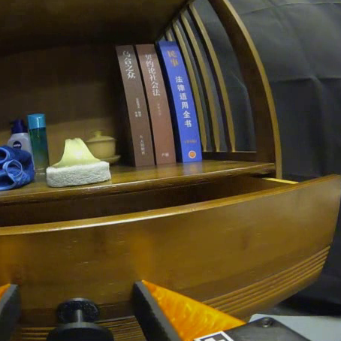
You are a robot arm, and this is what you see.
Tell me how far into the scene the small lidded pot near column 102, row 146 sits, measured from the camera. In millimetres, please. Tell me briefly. The small lidded pot near column 102, row 146 sits about 468 mm away.
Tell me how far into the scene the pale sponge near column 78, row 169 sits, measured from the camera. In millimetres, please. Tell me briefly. The pale sponge near column 78, row 169 sits about 243 mm away.
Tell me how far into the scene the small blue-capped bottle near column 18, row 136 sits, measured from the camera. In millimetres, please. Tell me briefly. The small blue-capped bottle near column 18, row 136 sits about 443 mm away.
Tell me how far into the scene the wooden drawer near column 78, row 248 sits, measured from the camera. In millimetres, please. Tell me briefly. The wooden drawer near column 78, row 248 sits about 121 mm away.
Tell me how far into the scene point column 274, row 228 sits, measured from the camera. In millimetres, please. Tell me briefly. Point column 274, row 228 sits about 177 mm away.
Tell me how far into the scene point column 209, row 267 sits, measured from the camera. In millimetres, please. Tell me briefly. Point column 209, row 267 sits about 155 mm away.
